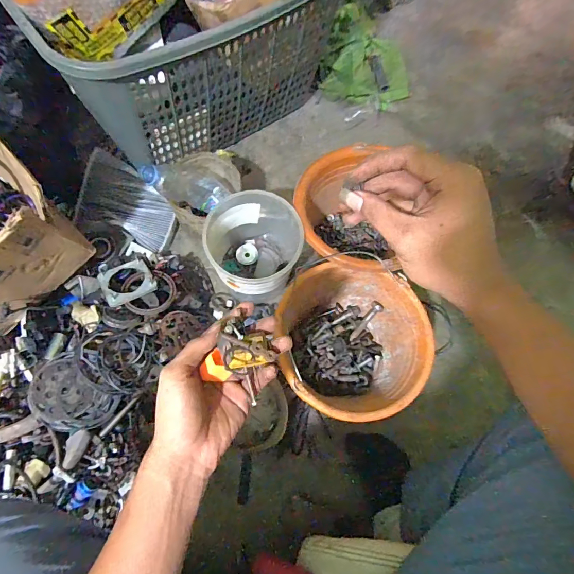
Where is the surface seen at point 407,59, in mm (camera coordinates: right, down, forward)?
(291, -554, 976)

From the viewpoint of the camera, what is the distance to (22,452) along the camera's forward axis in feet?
1.819

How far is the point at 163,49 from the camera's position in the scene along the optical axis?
565 millimetres

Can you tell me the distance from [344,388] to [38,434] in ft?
1.704

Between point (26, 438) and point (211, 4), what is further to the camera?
point (211, 4)

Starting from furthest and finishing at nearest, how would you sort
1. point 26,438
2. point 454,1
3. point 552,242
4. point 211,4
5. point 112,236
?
point 454,1 > point 552,242 > point 112,236 > point 211,4 > point 26,438

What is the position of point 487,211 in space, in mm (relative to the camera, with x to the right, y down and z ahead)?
(148, -55, 296)

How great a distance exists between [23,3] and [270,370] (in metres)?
0.599

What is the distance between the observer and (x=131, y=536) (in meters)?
0.275

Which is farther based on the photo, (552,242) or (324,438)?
(552,242)

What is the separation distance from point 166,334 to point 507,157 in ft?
2.934

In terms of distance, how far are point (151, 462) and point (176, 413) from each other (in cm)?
4.5

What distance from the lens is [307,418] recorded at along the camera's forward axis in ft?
2.331

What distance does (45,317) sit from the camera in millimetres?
641

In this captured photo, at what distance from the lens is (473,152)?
37.59 inches

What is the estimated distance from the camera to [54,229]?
574mm

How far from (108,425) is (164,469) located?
37.5cm

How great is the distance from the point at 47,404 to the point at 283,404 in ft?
1.331

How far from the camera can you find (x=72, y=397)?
56.7 centimetres

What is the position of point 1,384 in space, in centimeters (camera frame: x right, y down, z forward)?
(-49.5, 16.9, 60.1)

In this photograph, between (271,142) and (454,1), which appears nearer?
(271,142)

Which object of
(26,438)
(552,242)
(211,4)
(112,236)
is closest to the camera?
(26,438)

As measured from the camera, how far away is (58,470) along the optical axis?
0.548 meters
